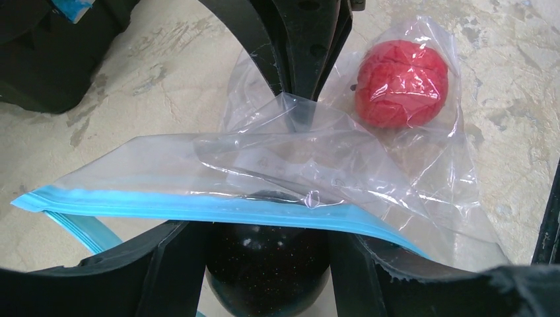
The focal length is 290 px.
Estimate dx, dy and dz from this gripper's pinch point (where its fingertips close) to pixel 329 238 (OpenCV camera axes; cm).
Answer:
(2.8, 1.1, -2.2)

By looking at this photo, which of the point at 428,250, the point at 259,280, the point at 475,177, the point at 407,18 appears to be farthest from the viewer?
the point at 407,18

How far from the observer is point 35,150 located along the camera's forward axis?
0.270 meters

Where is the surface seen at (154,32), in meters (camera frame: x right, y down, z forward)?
(-0.154, -0.151, 0.336)

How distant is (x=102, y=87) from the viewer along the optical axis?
11.88 inches

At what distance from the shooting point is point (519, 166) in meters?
0.214

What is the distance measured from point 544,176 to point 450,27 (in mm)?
170

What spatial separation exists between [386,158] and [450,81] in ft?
0.342

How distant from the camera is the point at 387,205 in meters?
0.206

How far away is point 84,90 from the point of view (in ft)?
0.970

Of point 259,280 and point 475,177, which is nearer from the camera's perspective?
point 259,280

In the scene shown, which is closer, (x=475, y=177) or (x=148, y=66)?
(x=475, y=177)

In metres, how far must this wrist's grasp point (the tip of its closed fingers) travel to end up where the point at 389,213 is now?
0.103

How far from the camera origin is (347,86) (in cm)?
26.5

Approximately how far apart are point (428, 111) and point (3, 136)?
1.292 ft

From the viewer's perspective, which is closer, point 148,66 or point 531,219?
point 531,219

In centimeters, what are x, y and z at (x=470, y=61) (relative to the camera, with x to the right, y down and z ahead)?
(17.6, -9.2, 26.6)

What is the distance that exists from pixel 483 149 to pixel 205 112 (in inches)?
9.45

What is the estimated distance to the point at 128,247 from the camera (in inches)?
3.30

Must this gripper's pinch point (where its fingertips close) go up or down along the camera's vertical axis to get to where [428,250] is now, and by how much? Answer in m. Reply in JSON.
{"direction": "down", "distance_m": 0.037}

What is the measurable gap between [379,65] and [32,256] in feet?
0.989

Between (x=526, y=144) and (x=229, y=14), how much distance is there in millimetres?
243

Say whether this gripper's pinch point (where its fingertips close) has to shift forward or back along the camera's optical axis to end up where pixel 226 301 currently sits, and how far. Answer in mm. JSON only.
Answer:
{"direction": "back", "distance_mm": 27}

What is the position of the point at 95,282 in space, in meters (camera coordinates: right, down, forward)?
(-0.036, 0.024, 0.054)

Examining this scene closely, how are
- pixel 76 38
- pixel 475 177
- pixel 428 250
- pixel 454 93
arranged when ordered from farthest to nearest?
1. pixel 76 38
2. pixel 454 93
3. pixel 475 177
4. pixel 428 250

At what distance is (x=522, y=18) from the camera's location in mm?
285

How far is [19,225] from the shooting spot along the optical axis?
0.771 feet
